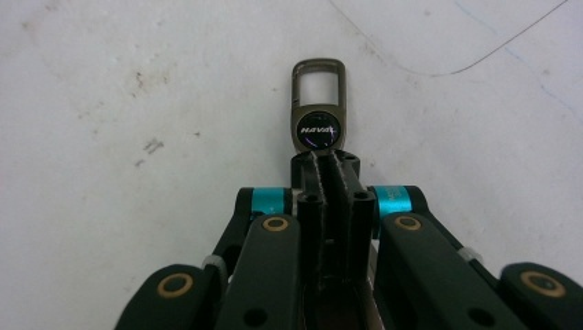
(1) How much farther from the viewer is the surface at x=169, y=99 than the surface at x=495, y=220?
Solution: Roughly 2.4 centimeters farther from the camera.
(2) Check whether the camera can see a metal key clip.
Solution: yes
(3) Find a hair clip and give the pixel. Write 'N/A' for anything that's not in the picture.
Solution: N/A
